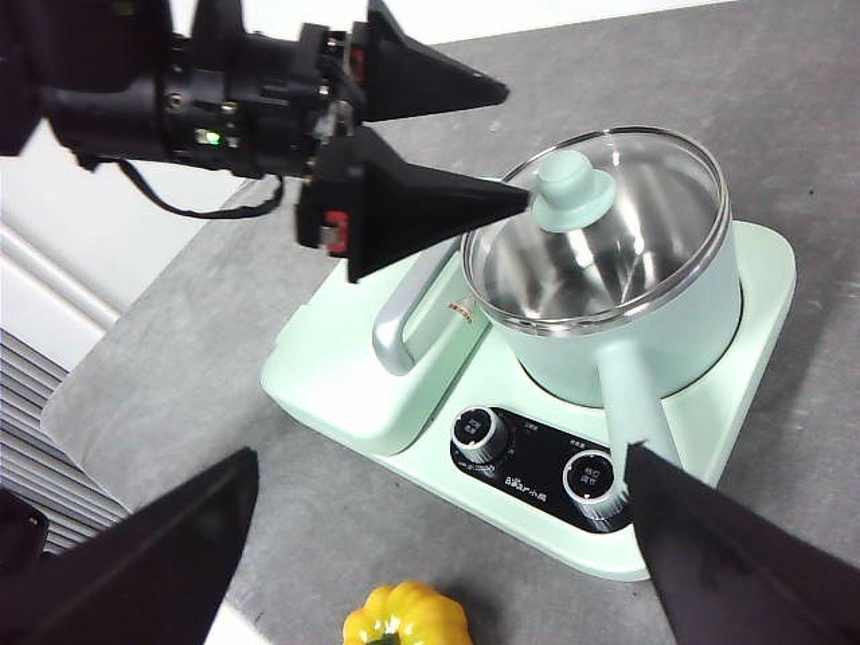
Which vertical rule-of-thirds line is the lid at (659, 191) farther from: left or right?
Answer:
Left.
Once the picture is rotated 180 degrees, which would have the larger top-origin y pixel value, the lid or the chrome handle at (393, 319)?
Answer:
The lid.
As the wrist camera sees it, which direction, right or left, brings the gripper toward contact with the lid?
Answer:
Right.
